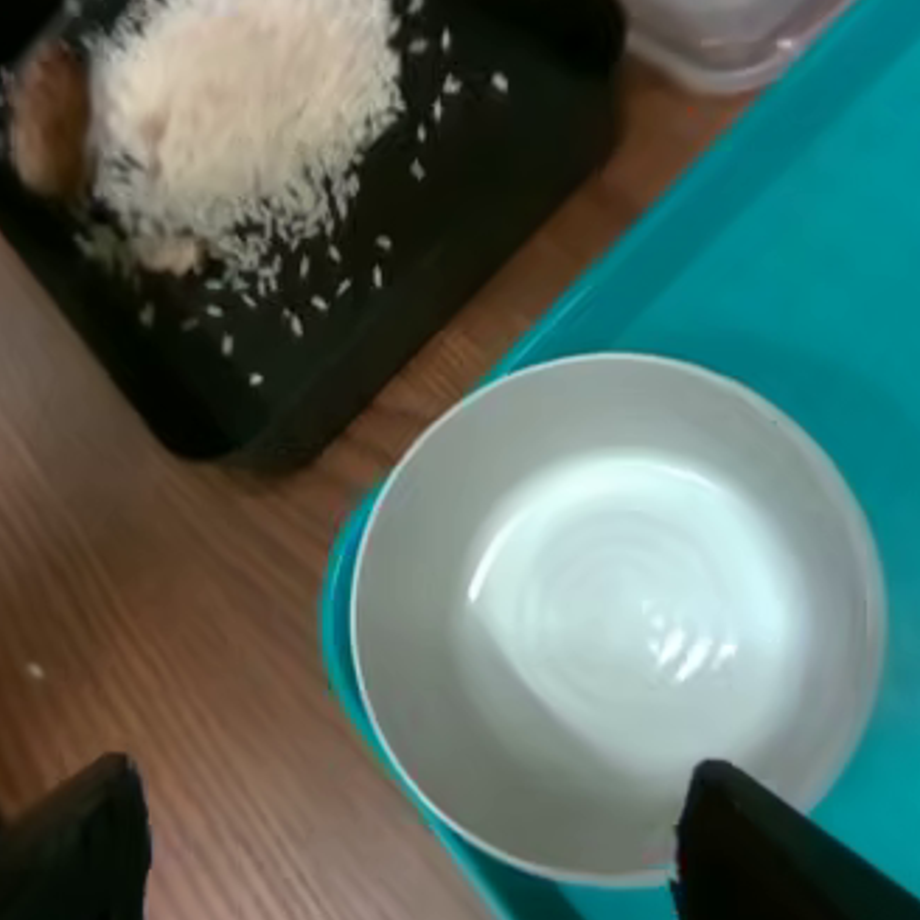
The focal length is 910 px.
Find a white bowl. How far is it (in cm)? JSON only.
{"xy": [615, 618], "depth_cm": 25.1}
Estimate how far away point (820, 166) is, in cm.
26.6
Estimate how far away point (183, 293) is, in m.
0.338
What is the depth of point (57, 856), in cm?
7.3
